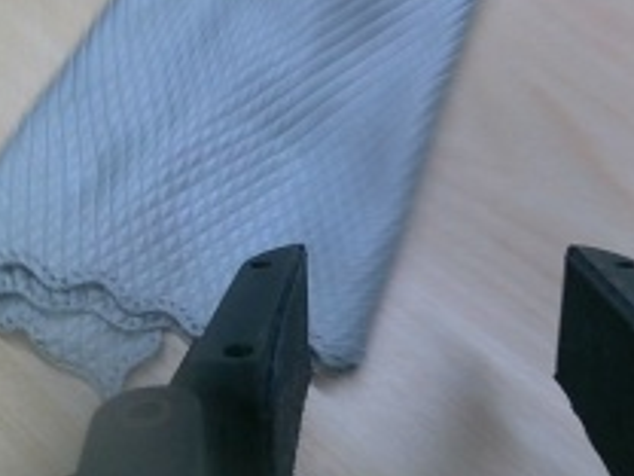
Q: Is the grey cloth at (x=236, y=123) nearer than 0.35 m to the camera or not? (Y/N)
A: Y
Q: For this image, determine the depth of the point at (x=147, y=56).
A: 0.150 m
